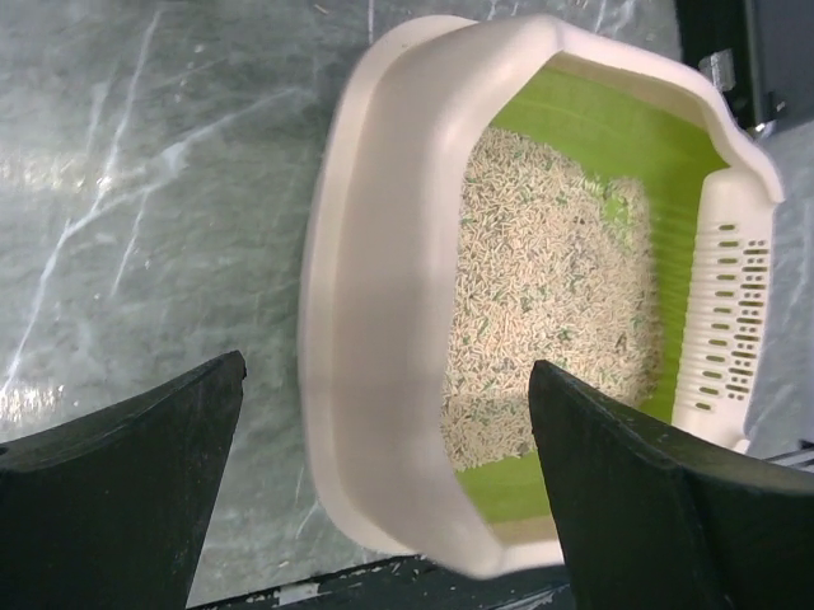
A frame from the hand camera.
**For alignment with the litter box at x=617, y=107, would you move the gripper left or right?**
right

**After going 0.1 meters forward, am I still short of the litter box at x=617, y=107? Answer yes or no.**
Yes.

